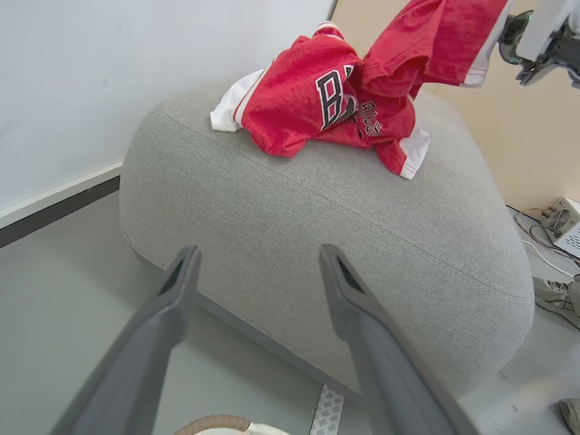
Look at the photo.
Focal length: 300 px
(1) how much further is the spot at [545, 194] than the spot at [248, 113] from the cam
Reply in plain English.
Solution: Measured from the camera, the spot at [545, 194] sits behind the spot at [248, 113] by 1.06 metres.
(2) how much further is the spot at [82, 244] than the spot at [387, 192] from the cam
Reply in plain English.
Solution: Measured from the camera, the spot at [82, 244] sits behind the spot at [387, 192] by 0.17 metres.
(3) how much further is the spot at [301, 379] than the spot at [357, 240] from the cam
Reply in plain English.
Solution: Measured from the camera, the spot at [301, 379] sits behind the spot at [357, 240] by 0.17 metres.
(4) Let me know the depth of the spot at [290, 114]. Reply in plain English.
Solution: The camera sees the spot at [290, 114] at a depth of 0.32 metres.
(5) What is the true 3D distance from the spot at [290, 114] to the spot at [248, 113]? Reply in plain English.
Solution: Straight-line distance, the spot at [290, 114] to the spot at [248, 113]: 0.05 metres.
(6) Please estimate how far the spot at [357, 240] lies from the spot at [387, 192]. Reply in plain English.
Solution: Taking depth into account, the spot at [357, 240] and the spot at [387, 192] are 0.07 metres apart.
